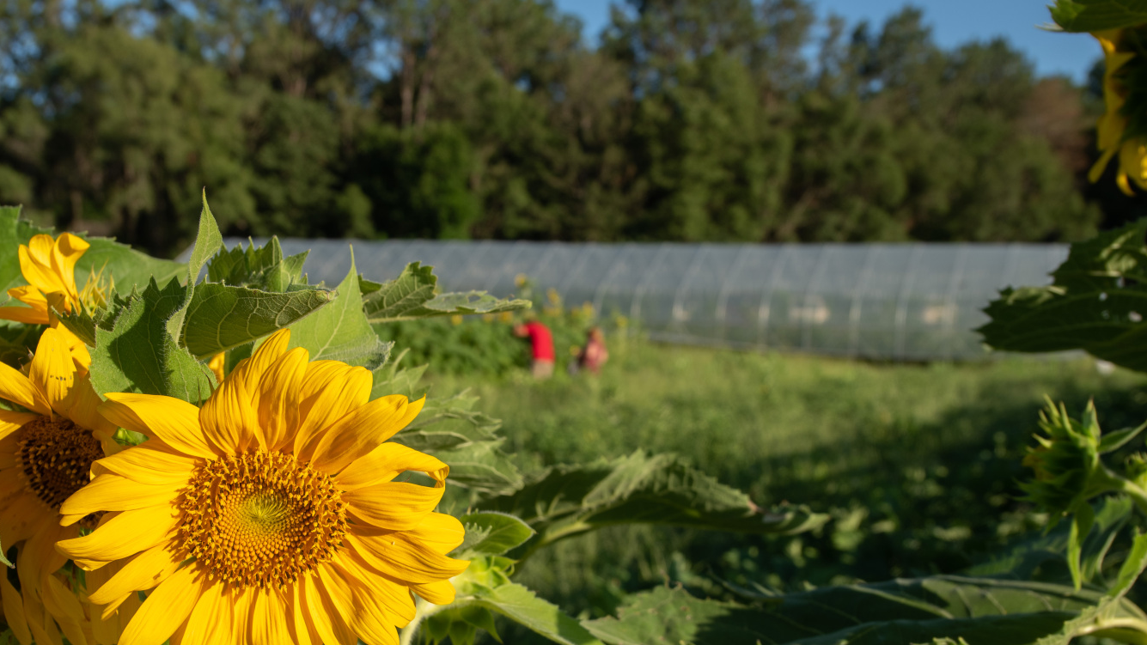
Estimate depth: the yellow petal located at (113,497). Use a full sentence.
From the viewpoint of this photo, the yellow petal located at (113,497) is 0.426 m away.

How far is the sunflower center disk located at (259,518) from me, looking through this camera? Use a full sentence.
The distance from the camera to the sunflower center disk located at (259,518) is 0.457 m.

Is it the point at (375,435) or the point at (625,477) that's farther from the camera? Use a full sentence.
Seen from the camera, of the point at (375,435) and the point at (625,477) the further one is the point at (625,477).

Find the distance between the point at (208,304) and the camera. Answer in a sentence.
The camera's distance to the point at (208,304) comes out to 0.436 m.

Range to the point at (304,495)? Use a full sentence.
The camera is separated from the point at (304,495) by 0.458 m.

